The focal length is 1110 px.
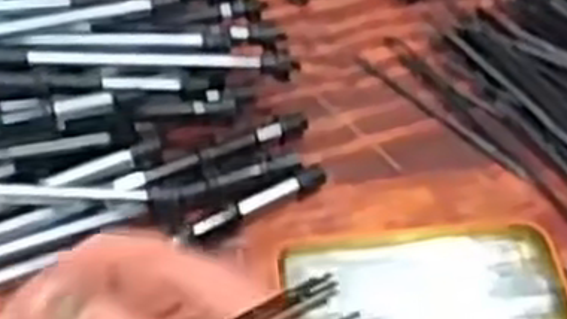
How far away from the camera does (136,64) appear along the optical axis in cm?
64.1

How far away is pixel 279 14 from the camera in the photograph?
73.0cm

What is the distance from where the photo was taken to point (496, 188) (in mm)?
639

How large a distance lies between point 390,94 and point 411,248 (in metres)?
0.117

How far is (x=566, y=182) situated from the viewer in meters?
0.636

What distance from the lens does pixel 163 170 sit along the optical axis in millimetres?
615

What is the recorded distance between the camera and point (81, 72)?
0.632 metres

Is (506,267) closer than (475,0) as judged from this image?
Yes

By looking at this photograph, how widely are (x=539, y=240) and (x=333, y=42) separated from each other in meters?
0.190

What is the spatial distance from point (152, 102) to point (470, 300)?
0.203 metres

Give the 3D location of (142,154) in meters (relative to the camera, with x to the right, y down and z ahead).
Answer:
(-0.079, -0.003, 0.621)

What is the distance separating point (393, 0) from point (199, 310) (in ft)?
1.471

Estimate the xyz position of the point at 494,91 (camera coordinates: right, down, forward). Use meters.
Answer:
(0.125, -0.041, 0.674)

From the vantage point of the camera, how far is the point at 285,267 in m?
0.588

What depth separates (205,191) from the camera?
0.598m

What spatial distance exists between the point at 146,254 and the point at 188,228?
26.9 cm

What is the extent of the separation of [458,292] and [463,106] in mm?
134

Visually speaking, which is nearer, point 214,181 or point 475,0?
point 214,181

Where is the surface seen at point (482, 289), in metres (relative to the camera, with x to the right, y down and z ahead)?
(0.101, 0.066, 0.584)

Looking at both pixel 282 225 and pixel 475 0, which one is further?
pixel 475 0

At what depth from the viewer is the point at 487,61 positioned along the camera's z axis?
685 mm
